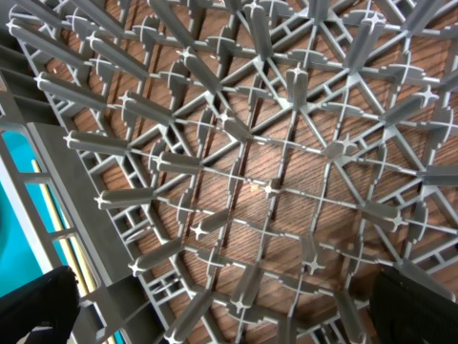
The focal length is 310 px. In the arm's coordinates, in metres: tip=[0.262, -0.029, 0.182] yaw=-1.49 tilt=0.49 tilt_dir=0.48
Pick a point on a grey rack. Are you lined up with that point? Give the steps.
Grey rack: at (21, 109)
Going straight down, the gripper lands at: (265, 217)
Offset right in the picture ≈ -0.217 m
Offset up in the picture ≈ 0.093 m
Picture right, in the arm's axes = (cos(yaw), sin(yaw)) = (cos(-1.49), sin(-1.49)) = (0.081, -0.997)
Picture up, in the arm's axes = (-sin(yaw), cos(yaw)) = (0.997, 0.081)
Move = offset right × picture right + offset up × picture up = -0.217 × (0.081, -0.997) + 0.093 × (0.997, 0.081) = (0.075, 0.224) m
New position = tip + move = (0.262, -0.029) + (0.075, 0.224) = (0.337, 0.195) m
Length of the move = √(0.075² + 0.224²) = 0.236 m
Lined up (within 0.02 m)? 0.236 ≥ 0.02, so no
